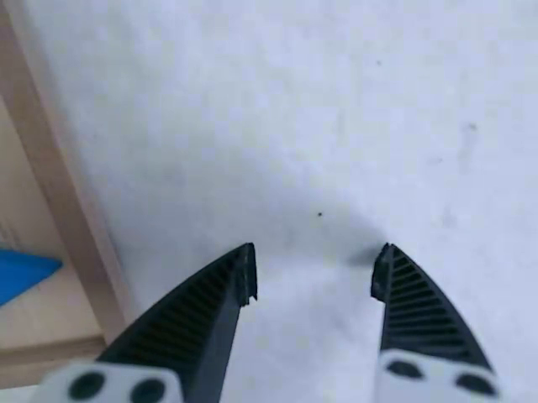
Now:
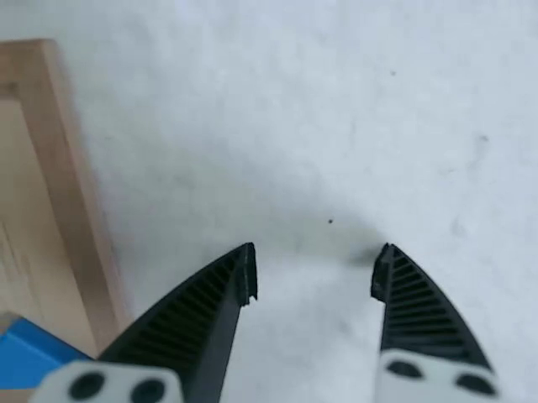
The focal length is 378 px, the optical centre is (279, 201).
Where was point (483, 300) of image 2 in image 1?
[478, 293]
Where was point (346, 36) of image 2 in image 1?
[334, 30]
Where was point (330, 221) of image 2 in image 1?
[320, 214]
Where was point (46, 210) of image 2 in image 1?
[39, 209]
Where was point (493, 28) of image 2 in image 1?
[483, 19]
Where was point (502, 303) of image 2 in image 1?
[497, 296]
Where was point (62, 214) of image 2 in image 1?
[55, 213]
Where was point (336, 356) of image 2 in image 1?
[331, 350]
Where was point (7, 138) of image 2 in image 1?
out of view
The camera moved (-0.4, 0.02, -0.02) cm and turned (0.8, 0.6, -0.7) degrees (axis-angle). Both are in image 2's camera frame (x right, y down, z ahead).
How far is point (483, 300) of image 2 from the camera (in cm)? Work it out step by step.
Same point in image 1: (478, 293)
Lens distortion: small
Without the rotation = (478, 293) rotated by (-0.8, -0.6, 0.7) degrees = (472, 300)
Shift in x = 472 - 483 = -11 px
Pixels from centre = 472 - 279 = 193 px
Depth = (focal length · move right - pixels from centre · move ahead) / shift = (378 · (-0.4) - 193 · (-0.02)) / (-11) = (-151.2 - (-3.86)) / (-11) = -147.34 / (-11) = 13.4 cm
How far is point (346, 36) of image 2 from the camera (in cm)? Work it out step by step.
Same point in image 1: (334, 30)
Lens distortion: small
Without the rotation = (334, 30) rotated by (-0.8, -0.6, 0.7) degrees = (332, 37)
Shift in x = 332 - 346 = -14 px
Pixels from centre = 332 - 279 = 53 px
Depth = (focal length · move right - pixels from centre · move ahead) / shift = (378 · (-0.4) - 53 · (-0.02)) / (-14) = (-151.2 - (-1.06)) / (-14) = -150.14 / (-14) = 10.7 cm
